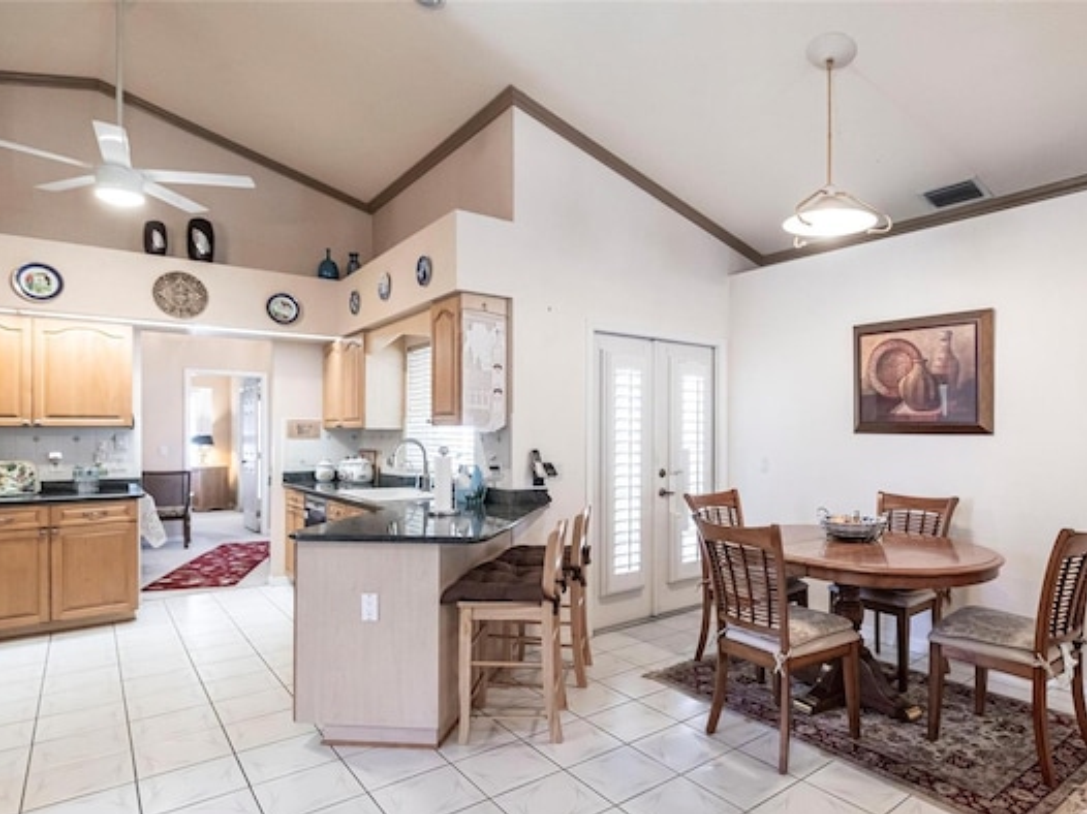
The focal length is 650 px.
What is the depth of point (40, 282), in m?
4.537
